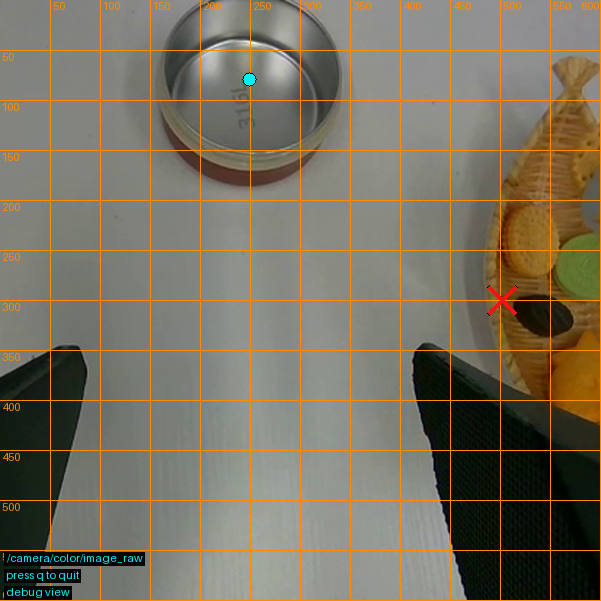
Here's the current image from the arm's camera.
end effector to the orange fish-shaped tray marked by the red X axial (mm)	149
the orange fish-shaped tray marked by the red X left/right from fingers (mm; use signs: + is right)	167
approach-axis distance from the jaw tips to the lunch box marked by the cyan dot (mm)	272
